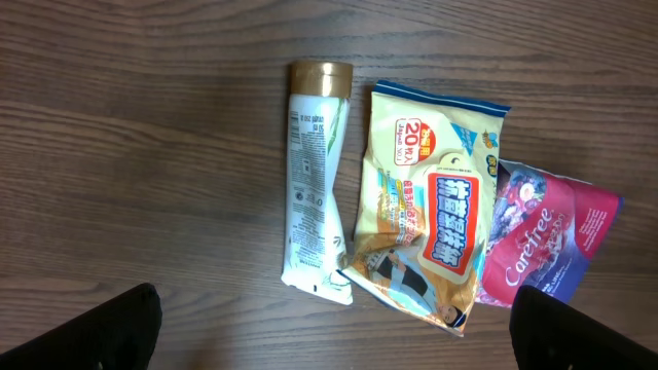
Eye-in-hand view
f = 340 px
Which side of the frame, left or right, would you cut away to lose the yellow packet seen at (430, 159) while keeping the shiny gold cap seen at (321, 78)? -> Right
Would you advise leaving a bigger empty area for the yellow packet seen at (430, 159) than for the shiny gold cap seen at (321, 78) on a desk? -> Yes
If you nudge a selection box from the shiny gold cap seen at (321, 78) to the yellow packet seen at (430, 159) on this image using arrow keys, do you press left or right? -> Right
If a short strip of tape had to go all the way around its width, which is it more likely to reach around, the shiny gold cap seen at (321, 78) or the yellow packet seen at (430, 159)? -> The shiny gold cap
